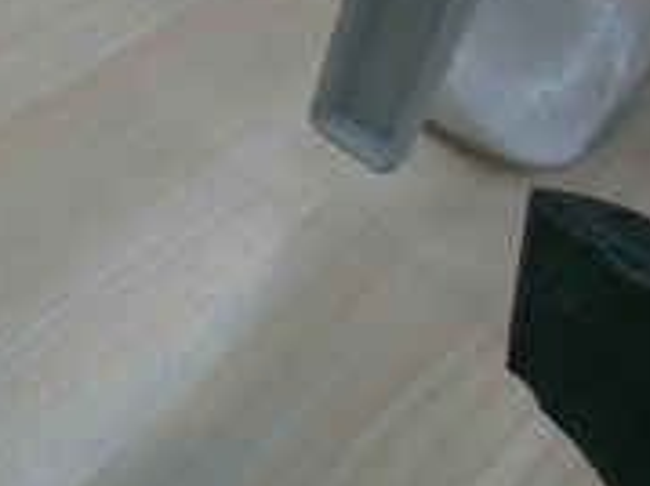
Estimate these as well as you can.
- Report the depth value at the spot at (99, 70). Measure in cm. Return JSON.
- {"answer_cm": 19.5}
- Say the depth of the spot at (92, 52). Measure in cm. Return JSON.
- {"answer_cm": 19.9}
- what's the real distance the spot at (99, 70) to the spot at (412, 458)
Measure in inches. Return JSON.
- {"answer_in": 4.7}
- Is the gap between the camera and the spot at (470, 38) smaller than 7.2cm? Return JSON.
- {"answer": false}
